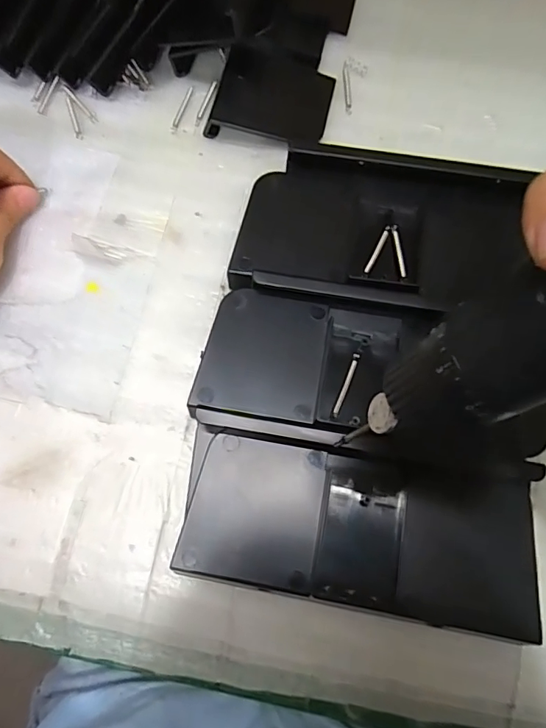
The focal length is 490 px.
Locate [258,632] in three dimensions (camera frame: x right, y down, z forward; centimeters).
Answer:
(-0.7, 13.0, 23.7)

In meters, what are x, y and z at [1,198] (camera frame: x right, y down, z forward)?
(-0.155, -0.095, 0.281)

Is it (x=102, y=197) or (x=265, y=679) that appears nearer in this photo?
(x=265, y=679)

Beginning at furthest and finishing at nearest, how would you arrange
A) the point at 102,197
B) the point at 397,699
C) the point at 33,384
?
the point at 102,197, the point at 33,384, the point at 397,699

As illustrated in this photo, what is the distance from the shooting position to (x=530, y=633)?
0.220 metres

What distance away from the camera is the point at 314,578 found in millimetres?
225

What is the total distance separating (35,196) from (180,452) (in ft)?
0.585

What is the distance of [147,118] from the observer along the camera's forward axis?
32.0 centimetres

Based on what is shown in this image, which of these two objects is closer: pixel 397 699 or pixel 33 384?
pixel 397 699

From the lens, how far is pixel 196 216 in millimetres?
301

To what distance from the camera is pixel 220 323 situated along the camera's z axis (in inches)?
10.42

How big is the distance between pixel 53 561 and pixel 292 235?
0.695ft

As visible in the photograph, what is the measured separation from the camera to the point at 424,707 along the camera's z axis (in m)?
0.227

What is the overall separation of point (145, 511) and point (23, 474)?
0.223ft

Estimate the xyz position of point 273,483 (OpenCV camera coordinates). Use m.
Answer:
(0.000, 0.058, 0.239)

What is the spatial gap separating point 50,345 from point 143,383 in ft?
0.187

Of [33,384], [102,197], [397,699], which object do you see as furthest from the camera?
[102,197]

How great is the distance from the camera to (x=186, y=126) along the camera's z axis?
1.042 feet

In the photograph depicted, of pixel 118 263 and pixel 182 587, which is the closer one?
pixel 182 587

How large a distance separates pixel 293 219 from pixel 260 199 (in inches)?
0.94

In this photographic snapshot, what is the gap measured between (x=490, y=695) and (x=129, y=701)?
10.55 inches

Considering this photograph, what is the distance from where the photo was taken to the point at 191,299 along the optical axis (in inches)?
11.27

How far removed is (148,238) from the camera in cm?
29.6
